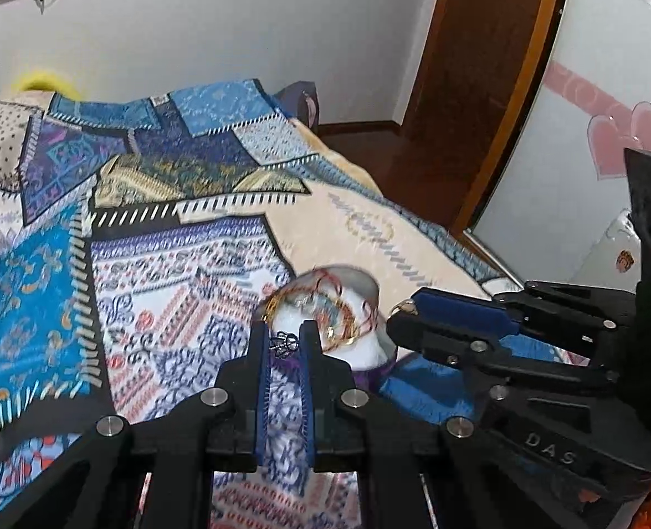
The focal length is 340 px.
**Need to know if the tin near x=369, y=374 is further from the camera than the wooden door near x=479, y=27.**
no

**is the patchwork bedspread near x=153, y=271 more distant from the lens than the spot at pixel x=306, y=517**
yes

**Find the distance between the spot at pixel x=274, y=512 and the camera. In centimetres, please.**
14.6 cm

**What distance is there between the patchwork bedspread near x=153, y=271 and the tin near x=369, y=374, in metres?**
0.185 m

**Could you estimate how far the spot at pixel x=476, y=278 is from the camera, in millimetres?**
339 mm

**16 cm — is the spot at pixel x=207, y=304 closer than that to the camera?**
no

